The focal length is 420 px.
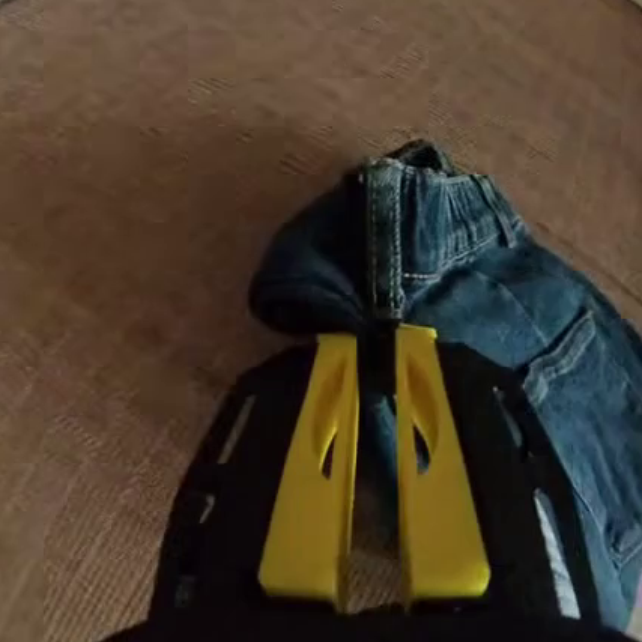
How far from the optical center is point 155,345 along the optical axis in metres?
0.338

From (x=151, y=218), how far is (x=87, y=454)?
21.2 cm

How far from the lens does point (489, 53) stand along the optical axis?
590 mm

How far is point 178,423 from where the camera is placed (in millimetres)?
318

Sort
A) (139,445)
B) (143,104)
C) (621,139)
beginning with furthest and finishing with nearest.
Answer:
(621,139), (143,104), (139,445)

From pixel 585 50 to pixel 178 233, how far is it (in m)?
0.913

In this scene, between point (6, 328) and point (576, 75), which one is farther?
point (576, 75)

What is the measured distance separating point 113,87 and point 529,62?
0.657 m

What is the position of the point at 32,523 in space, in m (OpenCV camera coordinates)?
(-0.228, 0.151, 0.268)

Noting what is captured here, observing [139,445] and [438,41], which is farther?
[438,41]

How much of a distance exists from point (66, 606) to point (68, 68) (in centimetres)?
56.3

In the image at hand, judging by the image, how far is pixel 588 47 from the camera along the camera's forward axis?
0.705 meters

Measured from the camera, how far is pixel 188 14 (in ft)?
1.639

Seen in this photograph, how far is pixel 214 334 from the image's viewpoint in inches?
13.77

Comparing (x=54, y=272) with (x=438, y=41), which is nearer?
(x=54, y=272)

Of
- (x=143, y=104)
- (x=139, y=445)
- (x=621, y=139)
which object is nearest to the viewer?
(x=139, y=445)

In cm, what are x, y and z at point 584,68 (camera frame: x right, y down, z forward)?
(50.7, -51.6, 65.5)

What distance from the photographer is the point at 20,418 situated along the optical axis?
0.296 metres

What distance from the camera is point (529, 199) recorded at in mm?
475

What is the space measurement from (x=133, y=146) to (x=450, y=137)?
0.369 meters

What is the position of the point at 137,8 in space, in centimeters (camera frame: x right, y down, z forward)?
(-27.8, -44.1, 49.1)

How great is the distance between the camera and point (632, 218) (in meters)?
0.509

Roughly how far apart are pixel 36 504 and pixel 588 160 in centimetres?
77.9
